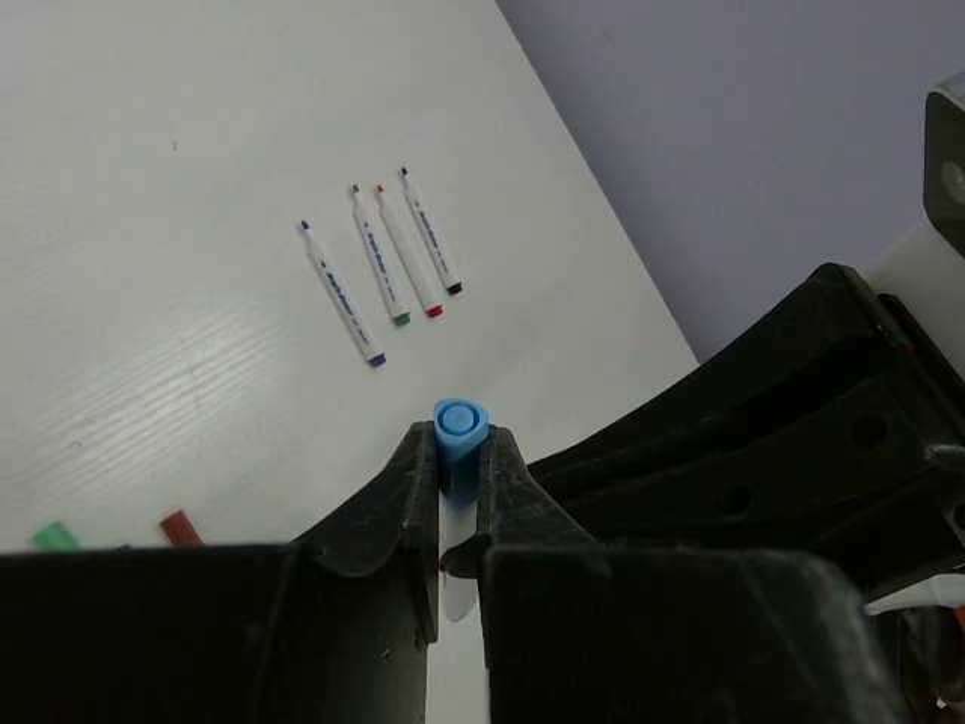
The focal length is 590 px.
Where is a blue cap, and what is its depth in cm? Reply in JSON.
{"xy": [460, 421], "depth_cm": 12.6}
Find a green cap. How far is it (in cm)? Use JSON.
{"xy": [55, 536], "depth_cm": 26.6}
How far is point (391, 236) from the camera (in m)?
0.457
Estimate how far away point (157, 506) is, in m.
0.300
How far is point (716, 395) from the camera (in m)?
0.150
